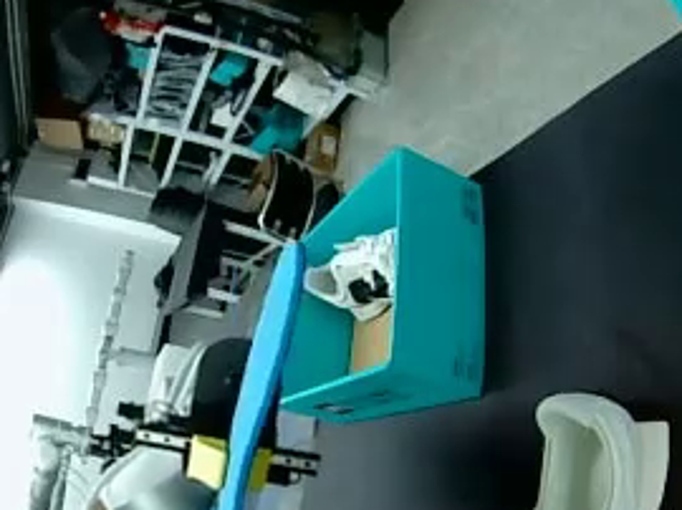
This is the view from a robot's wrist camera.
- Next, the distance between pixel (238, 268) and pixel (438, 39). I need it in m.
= 2.66
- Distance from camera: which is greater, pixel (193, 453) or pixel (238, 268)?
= pixel (238, 268)
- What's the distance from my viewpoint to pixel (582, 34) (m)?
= 1.73
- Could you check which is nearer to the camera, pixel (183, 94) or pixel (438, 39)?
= pixel (438, 39)
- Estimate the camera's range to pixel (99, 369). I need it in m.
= 3.76
